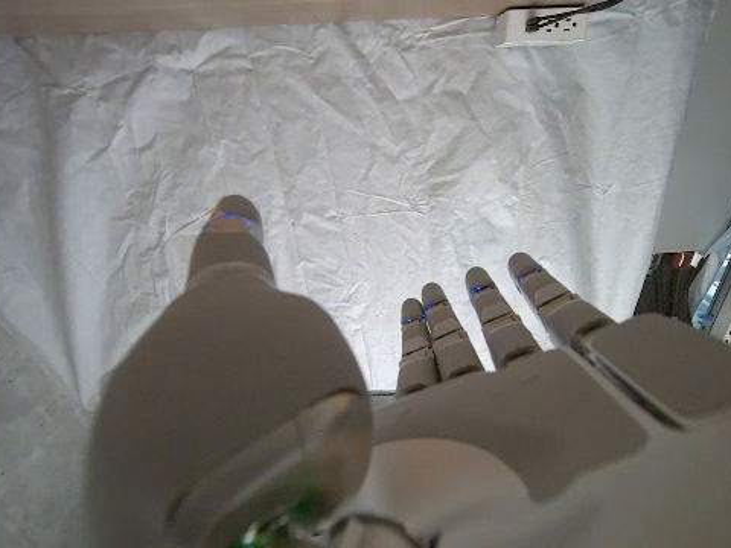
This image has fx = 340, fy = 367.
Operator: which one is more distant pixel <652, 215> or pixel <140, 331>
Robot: Pixel <140, 331>, it's more distant.
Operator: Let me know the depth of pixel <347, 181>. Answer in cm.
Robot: 76.0 centimeters or so.
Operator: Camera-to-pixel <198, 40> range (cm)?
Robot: That's 68.2 centimeters.
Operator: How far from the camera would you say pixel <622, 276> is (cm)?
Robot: Roughly 76.2 centimeters from the viewpoint.
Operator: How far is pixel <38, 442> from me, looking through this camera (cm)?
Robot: Roughly 111.1 centimeters.
